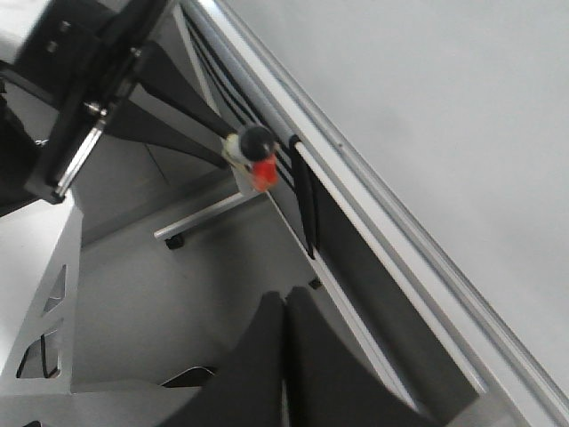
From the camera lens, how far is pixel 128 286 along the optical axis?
128.9 centimetres

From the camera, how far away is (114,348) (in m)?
1.18

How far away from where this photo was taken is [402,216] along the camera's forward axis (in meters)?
0.32

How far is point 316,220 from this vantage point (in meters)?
0.65

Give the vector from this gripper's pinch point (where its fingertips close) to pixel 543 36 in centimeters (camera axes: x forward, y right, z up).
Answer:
(3.8, 9.0, 9.1)

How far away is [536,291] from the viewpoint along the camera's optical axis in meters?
0.22

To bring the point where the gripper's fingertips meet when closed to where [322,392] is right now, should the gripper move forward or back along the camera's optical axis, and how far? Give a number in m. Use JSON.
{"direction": "back", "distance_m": 0.049}

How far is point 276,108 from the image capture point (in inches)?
20.60

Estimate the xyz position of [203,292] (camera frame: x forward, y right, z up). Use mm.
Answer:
(1246, -243, -251)

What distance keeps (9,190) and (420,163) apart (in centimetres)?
38.0

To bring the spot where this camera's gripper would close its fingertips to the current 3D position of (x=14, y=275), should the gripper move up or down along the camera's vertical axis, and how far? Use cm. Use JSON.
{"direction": "down", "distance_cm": 4.2}

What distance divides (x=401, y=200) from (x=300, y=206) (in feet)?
1.03

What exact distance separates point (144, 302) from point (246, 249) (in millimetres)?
325

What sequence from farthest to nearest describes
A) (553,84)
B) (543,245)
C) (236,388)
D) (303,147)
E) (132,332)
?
1. (132,332)
2. (303,147)
3. (543,245)
4. (553,84)
5. (236,388)

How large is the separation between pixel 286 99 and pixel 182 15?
0.42m

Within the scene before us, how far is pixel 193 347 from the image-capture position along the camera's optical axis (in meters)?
1.16

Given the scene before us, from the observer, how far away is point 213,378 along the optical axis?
7.4 centimetres

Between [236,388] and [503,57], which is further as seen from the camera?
[503,57]

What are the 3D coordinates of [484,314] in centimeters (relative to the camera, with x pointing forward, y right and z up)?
(28.2, 12.6, -7.1)

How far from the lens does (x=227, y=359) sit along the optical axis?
0.08m

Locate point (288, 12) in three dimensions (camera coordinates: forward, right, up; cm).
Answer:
(34.8, 0.0, 15.2)

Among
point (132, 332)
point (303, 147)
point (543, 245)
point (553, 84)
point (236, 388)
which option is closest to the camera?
point (236, 388)

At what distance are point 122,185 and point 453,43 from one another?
115.6 cm

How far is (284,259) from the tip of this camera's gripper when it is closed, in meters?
1.17

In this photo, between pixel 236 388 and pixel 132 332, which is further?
pixel 132 332

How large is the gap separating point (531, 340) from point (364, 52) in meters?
0.20

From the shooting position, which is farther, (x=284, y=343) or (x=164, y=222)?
(x=164, y=222)
